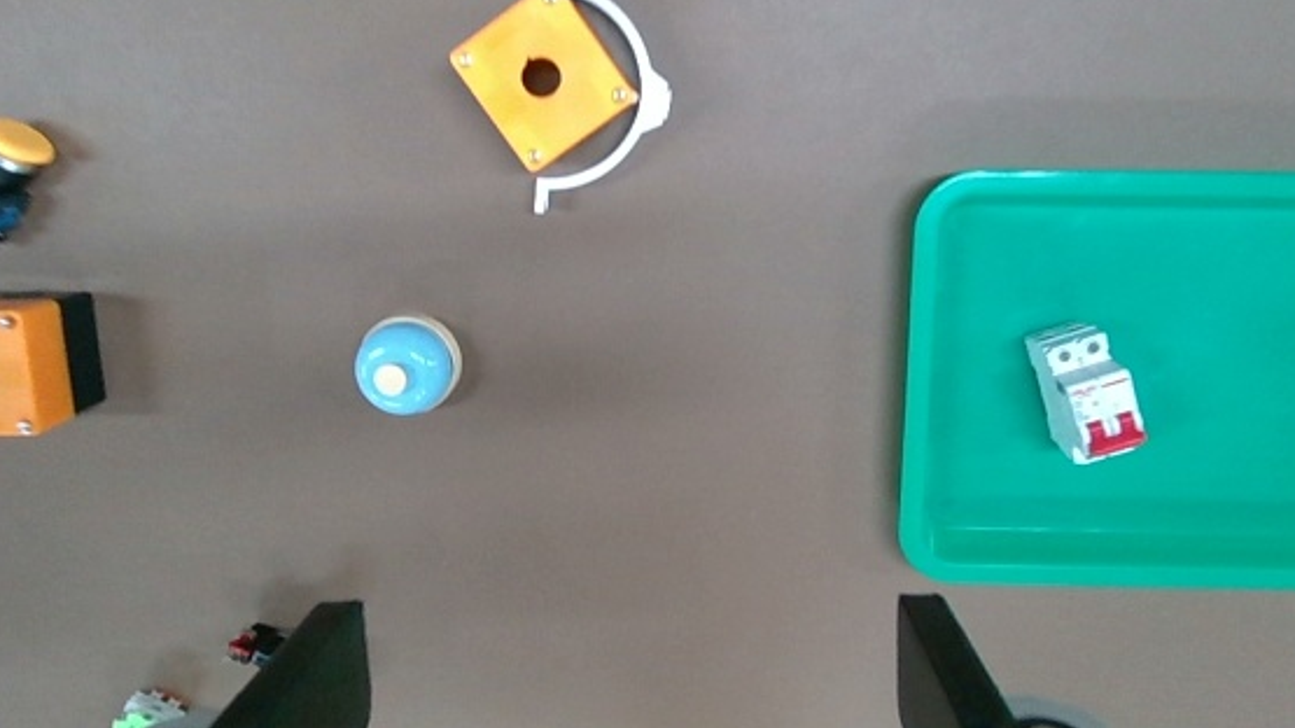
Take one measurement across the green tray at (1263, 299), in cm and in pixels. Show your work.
Physical size ~ 26.4 cm
Edges: (1166, 173), (1166, 584)
Size in pixels = 584 - 173 = 411 px
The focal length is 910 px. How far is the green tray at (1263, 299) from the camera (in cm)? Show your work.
Distance = focal length * physical size / size in pixels = 910 * 26.4 / 411 = 58.5 cm
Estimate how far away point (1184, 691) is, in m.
0.618
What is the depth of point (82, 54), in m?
0.558
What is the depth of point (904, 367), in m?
0.580
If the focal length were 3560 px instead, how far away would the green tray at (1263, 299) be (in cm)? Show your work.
Distance = focal length * physical size / size in pixels = 3560 * 26.4 / 411 = 228.7 cm
